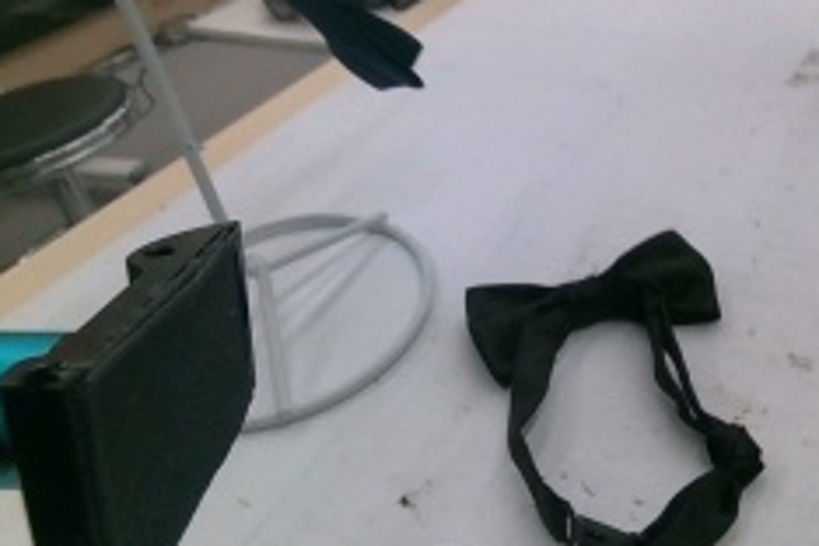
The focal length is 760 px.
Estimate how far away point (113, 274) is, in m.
0.386
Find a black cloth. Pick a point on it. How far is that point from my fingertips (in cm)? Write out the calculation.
Where the fingertips would meet: pixel (541, 278), depth ≈ 11.4 cm
Black cloth: pixel (652, 288), depth ≈ 29.3 cm
Ahead = object depth − fingertip depth = 29.3 − 11.4 = 17.9 cm
Right of the fingertips ≈ 5.8 cm
Down from the fingertips ≈ 1.6 cm
Straight-line distance = √(ahead² + right² + down²) = √(17.9² + 5.8² + 1.6²) = 18.9 cm
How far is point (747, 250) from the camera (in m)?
0.324
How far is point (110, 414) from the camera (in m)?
0.064
